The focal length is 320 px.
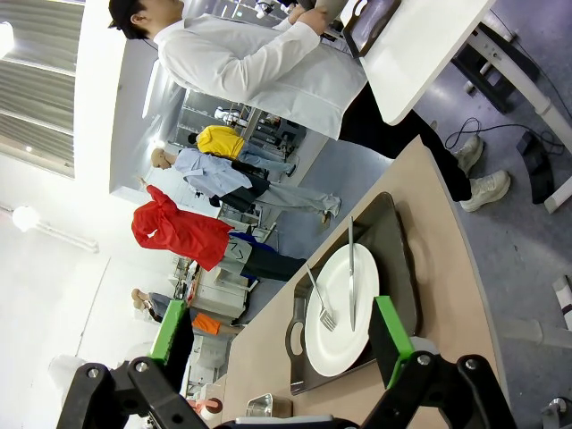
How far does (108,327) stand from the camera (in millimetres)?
4110

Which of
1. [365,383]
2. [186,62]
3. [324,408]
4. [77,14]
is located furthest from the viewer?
[77,14]

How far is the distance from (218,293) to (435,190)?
437.8 centimetres

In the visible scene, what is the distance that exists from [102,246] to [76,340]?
1629mm

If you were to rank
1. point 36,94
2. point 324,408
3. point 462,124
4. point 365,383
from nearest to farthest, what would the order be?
point 365,383, point 324,408, point 462,124, point 36,94

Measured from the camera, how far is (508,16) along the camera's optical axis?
1.276 m

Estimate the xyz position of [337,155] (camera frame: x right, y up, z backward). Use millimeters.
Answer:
(522, 672, -3267)

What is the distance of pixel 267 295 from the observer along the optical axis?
165.02 inches

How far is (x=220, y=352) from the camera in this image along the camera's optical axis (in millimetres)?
4923

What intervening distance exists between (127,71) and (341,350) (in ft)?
13.176

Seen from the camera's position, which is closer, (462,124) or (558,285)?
(558,285)

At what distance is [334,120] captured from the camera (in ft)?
3.382

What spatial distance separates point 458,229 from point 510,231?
1043 millimetres

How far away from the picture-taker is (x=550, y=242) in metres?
0.951

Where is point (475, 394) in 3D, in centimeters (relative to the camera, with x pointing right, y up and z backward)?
(5.5, -5.1, -7.3)

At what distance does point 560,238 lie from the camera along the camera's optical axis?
91.2 cm

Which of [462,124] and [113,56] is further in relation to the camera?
[113,56]

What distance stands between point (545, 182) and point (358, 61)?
2.909ft

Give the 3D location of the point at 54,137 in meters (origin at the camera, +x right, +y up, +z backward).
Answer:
(-3.706, 1.326, -4.113)

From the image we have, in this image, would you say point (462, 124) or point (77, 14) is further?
point (77, 14)

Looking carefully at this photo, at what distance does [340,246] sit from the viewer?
69.7cm

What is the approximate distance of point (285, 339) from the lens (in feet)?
2.636

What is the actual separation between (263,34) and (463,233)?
34.27 inches
